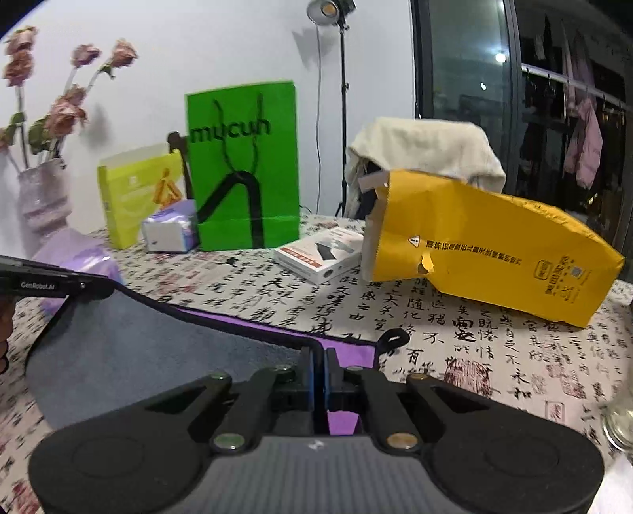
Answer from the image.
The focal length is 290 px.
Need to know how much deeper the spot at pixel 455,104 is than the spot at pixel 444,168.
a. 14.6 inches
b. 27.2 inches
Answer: a
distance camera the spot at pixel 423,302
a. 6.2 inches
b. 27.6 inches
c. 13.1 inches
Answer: c
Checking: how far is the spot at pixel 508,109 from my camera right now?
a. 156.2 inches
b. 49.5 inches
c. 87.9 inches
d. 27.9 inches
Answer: b
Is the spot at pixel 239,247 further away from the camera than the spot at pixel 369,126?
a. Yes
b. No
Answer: b
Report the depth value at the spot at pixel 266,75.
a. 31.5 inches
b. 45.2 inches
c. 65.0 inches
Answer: b
